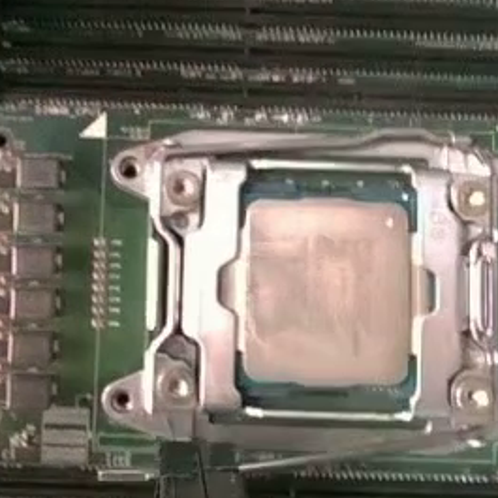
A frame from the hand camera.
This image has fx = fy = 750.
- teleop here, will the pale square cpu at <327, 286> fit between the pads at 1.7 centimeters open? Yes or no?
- No.
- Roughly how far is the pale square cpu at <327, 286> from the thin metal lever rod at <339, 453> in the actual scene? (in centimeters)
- 4.0 centimeters.
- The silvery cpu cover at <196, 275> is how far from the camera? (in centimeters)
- 17.6 centimeters.
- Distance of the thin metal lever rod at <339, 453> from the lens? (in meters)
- 0.176 meters.
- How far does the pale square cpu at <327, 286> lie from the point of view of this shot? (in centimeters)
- 17.3 centimeters.
